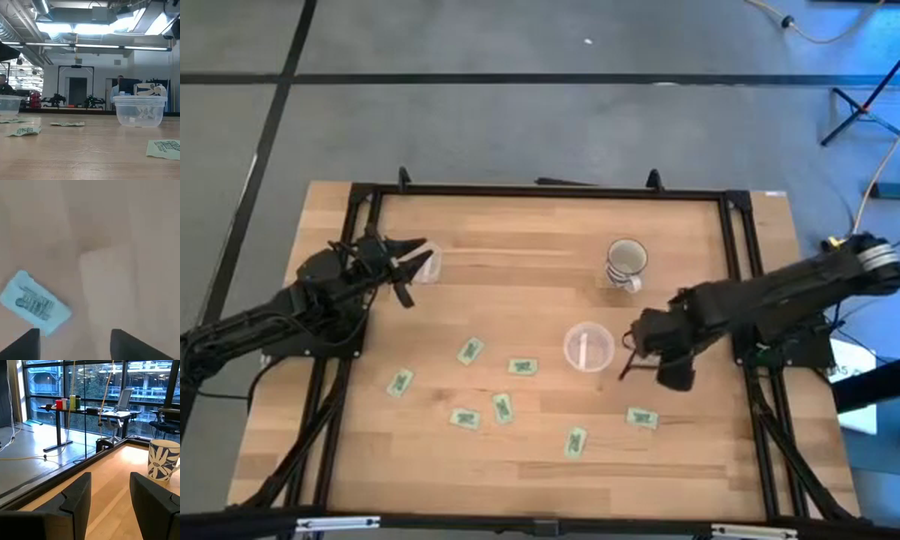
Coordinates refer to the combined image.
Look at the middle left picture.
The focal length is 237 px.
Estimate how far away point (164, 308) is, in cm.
21.2
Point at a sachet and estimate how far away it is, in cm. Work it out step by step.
Pixel: (35, 309)
Edges: (7, 282), (59, 325)
Span in pixels = √((59 - 7)² + (325 - 282)²) = 67 px
True span ≈ 5.9 cm
Depth = focal length · true span / span in pixels = 237 · 5.9 / 67 = 20.9 cm
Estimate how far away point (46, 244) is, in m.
0.18
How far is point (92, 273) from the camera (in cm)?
19.6
